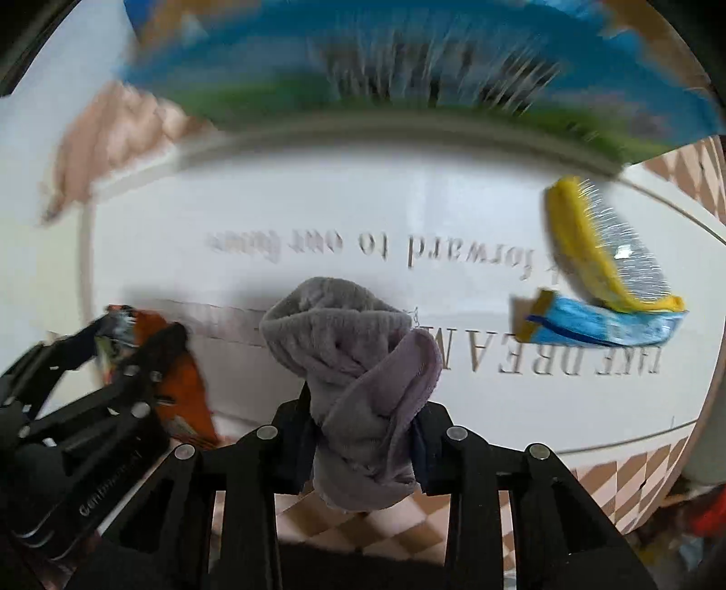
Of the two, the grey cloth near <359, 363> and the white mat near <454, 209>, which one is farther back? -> The white mat.
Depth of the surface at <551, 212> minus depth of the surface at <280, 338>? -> 1.7 inches.
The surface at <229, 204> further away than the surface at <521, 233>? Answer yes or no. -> Yes.
